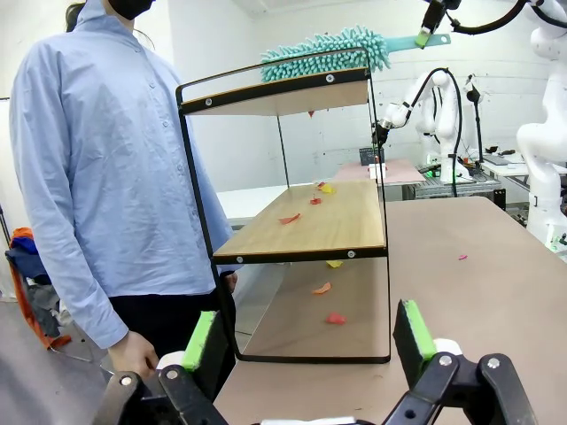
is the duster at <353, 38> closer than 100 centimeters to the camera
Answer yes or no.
yes

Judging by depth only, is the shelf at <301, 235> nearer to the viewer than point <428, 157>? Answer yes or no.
yes

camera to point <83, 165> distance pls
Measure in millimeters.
446 millimeters

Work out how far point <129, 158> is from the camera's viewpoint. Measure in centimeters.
48.9 centimeters

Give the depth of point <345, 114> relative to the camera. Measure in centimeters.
334.5 centimeters

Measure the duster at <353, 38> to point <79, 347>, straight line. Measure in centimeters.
235.9 centimeters

